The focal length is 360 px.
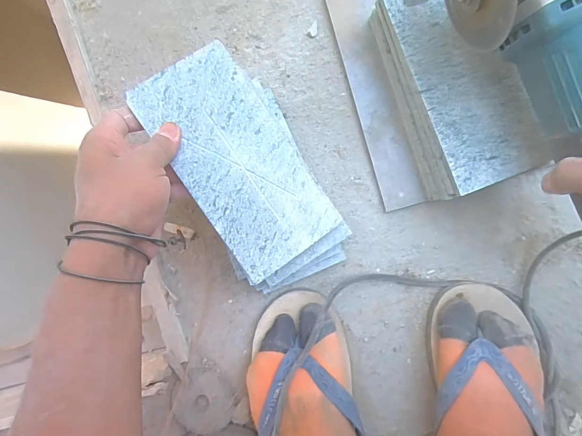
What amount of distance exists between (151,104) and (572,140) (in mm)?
323

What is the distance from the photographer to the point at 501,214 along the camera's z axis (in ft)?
1.273

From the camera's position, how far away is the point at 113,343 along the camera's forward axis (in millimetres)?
222

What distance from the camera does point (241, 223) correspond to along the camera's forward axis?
32.3 cm

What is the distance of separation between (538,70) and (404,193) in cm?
16.4

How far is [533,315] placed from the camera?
15.09 inches

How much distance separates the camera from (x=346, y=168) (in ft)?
1.317

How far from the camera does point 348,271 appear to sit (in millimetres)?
411

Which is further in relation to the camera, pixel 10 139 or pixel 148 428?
pixel 10 139

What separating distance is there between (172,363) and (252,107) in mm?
296

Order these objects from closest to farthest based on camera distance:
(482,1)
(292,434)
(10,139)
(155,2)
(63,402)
(63,402)
(482,1)
(292,434)
(155,2)
(10,139)

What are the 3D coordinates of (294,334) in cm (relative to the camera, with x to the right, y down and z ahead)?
(0.4, 12.6, 39.1)

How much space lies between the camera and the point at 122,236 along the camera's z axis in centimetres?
23.9

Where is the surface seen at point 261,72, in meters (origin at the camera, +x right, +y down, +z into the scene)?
(-0.032, -0.159, 0.396)

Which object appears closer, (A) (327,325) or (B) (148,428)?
(A) (327,325)

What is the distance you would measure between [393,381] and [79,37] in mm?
521

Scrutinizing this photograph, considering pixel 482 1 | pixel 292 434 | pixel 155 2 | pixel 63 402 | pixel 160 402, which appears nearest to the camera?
pixel 63 402

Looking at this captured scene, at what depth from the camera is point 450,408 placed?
0.355 metres

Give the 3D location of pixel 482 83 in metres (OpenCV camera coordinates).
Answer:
(0.166, -0.117, 0.315)

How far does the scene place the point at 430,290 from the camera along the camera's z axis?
1.323 feet

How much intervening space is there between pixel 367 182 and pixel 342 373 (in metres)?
0.206

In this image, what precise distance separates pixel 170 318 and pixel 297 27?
0.354 meters
